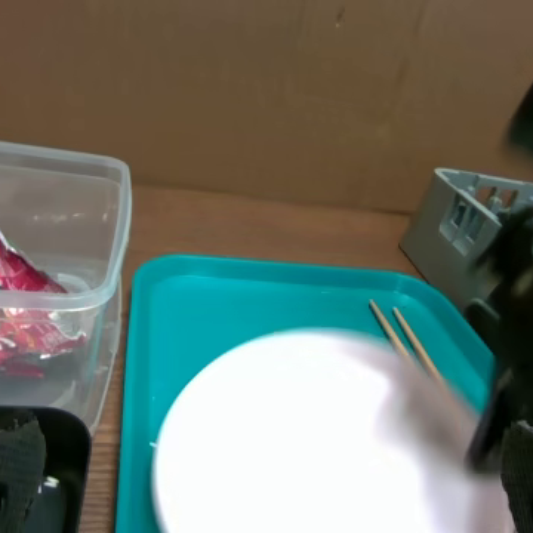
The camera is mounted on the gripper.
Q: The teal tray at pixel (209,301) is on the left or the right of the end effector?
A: left
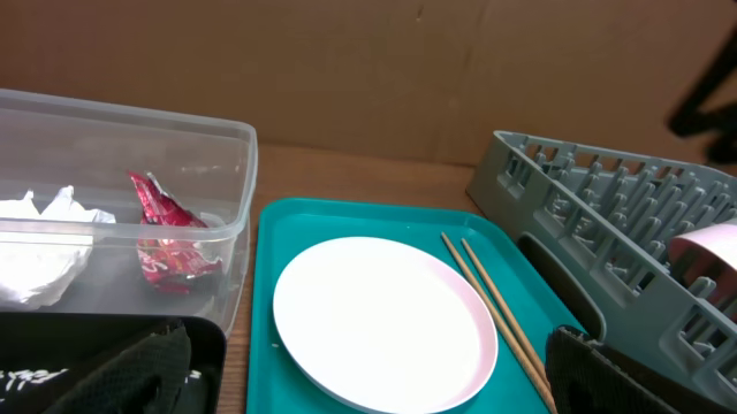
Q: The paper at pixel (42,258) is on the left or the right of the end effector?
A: left
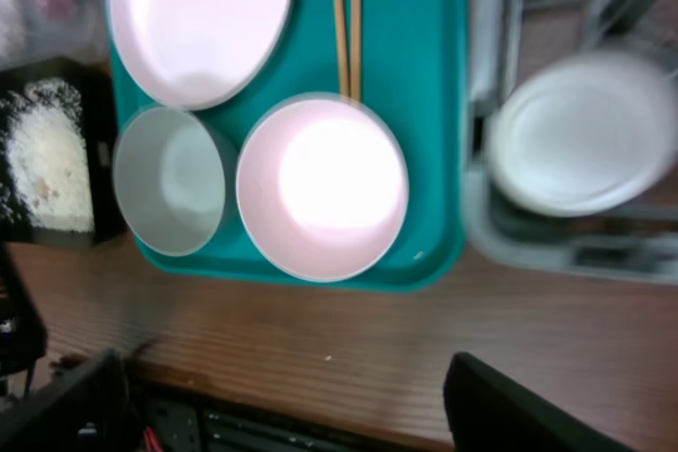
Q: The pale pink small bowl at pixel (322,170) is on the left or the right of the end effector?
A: right
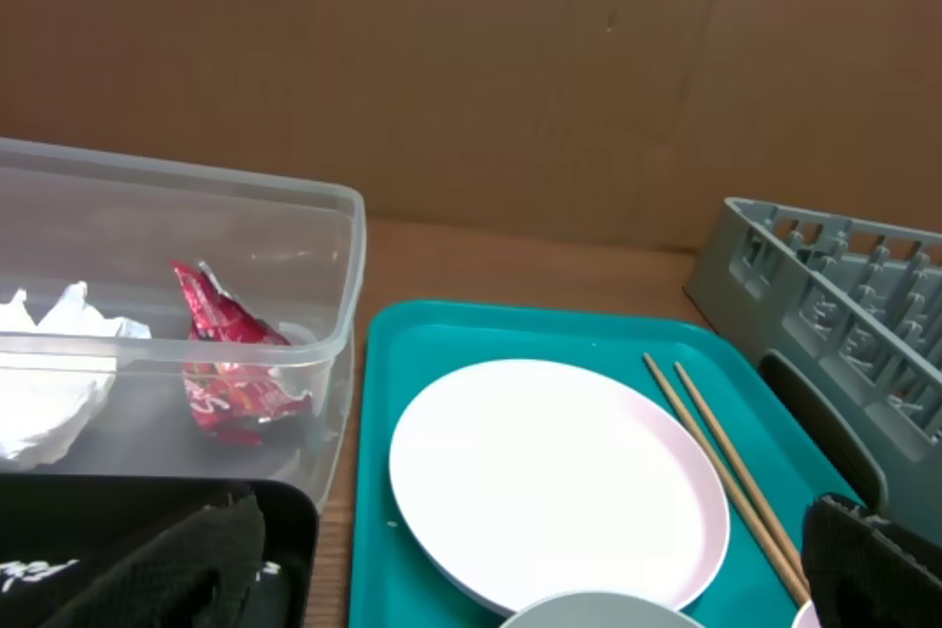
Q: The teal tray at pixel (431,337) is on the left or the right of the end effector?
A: left
